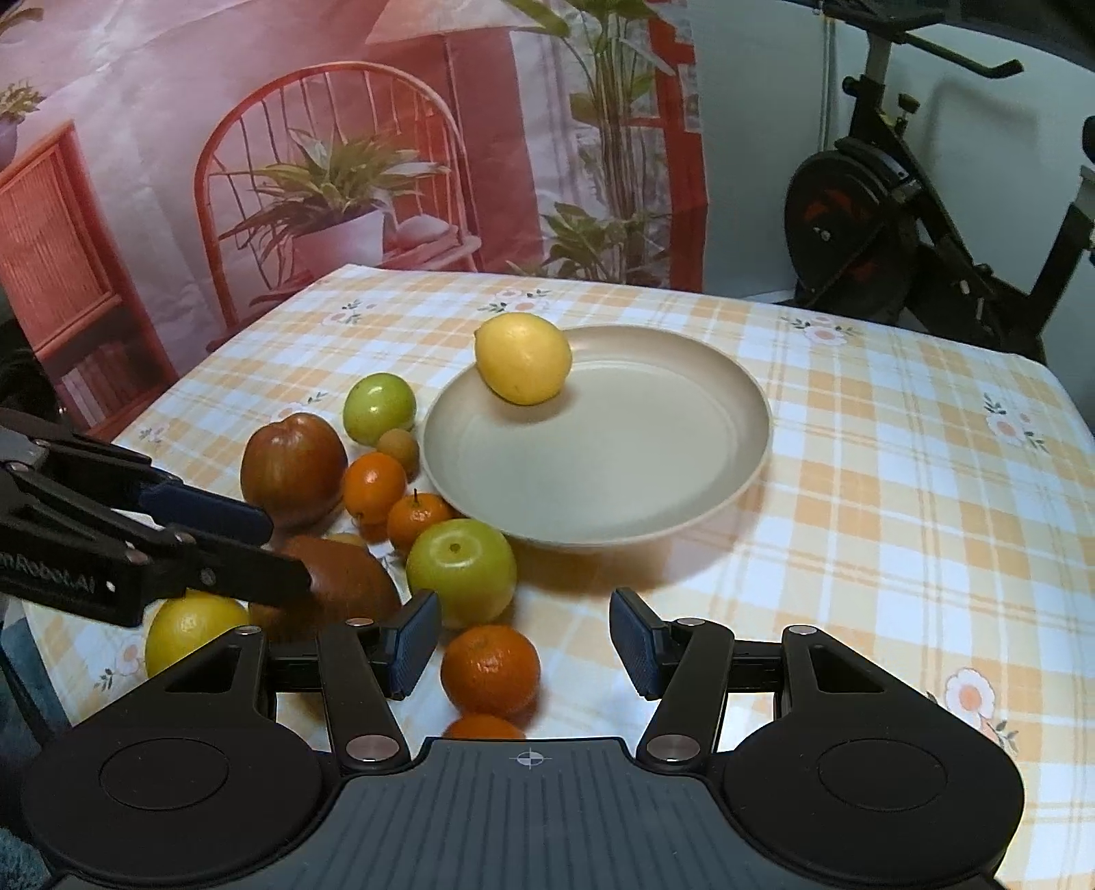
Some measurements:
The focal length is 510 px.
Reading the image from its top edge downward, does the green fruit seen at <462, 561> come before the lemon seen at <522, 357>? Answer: no
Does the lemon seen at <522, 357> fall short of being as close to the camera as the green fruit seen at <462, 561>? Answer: yes
